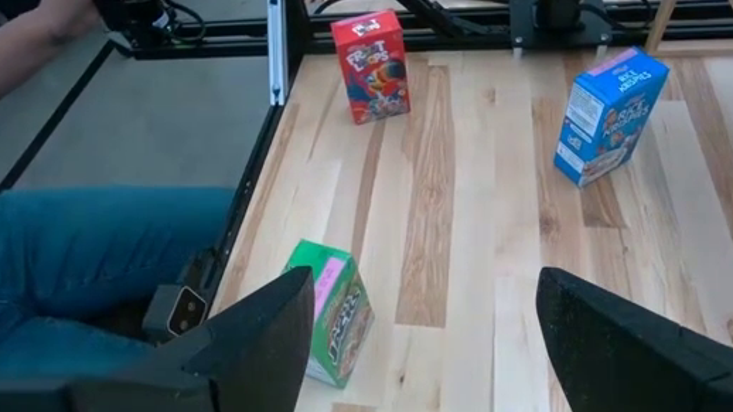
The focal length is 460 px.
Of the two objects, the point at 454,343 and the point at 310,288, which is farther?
the point at 454,343

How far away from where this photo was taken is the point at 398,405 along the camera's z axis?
0.385 metres

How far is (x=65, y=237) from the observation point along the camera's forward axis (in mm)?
625

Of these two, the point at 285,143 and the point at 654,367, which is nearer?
the point at 654,367

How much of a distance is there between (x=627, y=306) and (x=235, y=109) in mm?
2050

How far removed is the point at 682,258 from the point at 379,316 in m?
0.293

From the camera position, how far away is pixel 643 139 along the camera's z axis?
51.1 cm

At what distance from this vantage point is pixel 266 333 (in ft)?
0.244

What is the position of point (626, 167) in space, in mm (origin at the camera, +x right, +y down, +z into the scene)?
(286, -42, 491)

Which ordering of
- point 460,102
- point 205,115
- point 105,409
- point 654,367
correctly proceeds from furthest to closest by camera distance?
point 205,115 > point 460,102 > point 654,367 > point 105,409

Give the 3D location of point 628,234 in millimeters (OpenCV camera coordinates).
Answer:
(262, 28, 443)

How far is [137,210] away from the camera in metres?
0.646

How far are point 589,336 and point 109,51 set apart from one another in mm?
2866

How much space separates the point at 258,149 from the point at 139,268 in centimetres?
23.4

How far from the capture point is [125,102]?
2.154 m

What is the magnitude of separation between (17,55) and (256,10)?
6.752 feet

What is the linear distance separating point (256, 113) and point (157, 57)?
3.961 ft

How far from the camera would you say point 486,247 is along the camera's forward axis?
0.462m

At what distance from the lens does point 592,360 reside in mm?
80

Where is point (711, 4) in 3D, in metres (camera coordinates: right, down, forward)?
(0.472, -0.275, 0.605)

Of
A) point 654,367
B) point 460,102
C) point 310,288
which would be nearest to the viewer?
point 654,367

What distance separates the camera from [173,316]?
41.1 cm

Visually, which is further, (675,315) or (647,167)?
(647,167)
